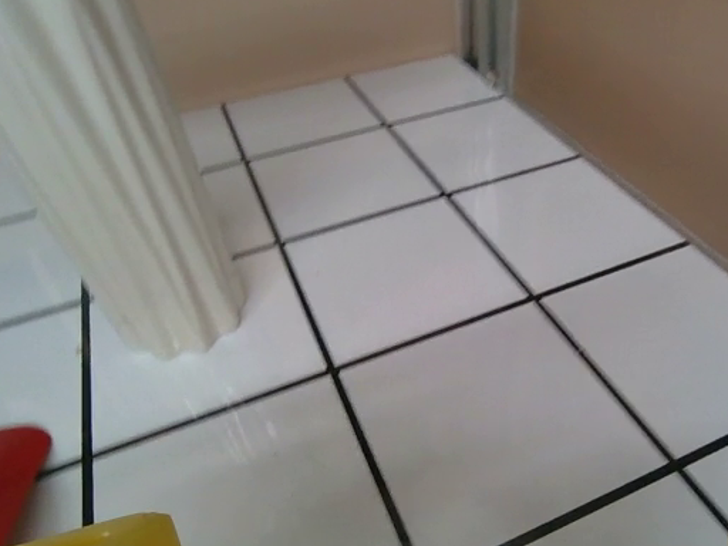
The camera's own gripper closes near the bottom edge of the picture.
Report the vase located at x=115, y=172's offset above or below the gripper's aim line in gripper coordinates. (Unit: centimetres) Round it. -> up: 4 centimetres
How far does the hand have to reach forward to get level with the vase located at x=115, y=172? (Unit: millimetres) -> 123 millimetres
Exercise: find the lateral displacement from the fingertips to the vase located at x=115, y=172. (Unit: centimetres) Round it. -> left: 11 centimetres
